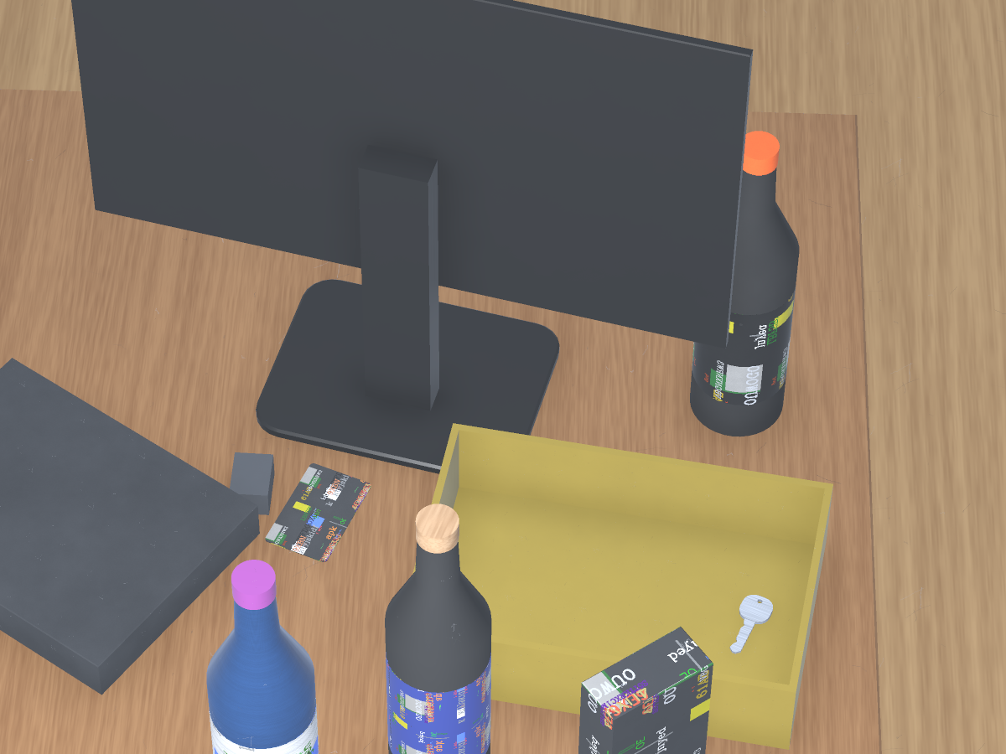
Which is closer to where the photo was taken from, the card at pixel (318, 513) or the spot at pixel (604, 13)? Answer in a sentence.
The card at pixel (318, 513) sits closer.
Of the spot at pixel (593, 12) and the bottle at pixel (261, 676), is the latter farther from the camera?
no
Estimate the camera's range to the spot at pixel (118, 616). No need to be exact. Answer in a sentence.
It's roughly 2.8 metres from the lens.
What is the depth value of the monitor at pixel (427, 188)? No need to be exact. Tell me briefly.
Maybe 2.8 metres.
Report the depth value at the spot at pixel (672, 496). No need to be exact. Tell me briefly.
2.9 metres from the camera.
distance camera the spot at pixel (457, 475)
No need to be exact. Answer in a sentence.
I'd say 2.9 metres.
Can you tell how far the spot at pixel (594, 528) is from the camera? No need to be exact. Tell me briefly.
2.9 metres from the camera.
